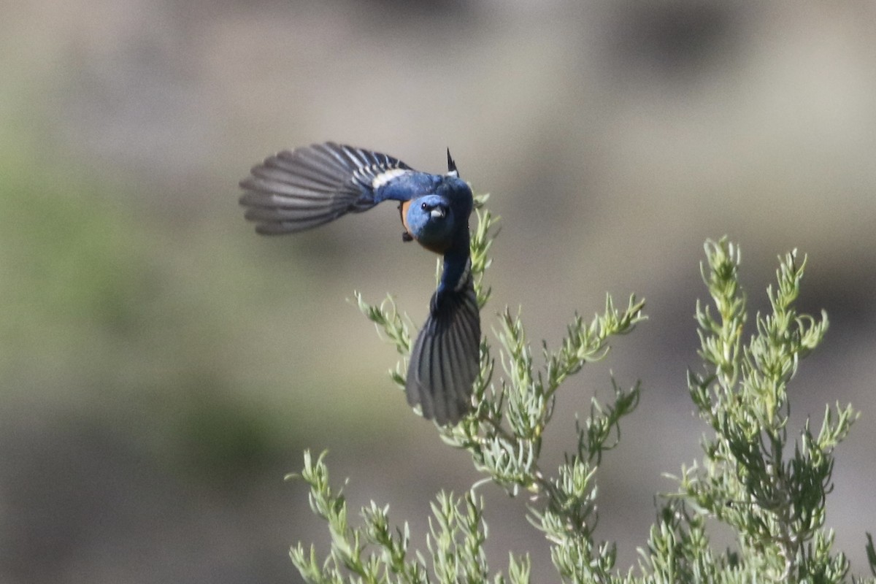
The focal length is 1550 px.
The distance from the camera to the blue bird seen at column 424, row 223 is 69.3 cm.
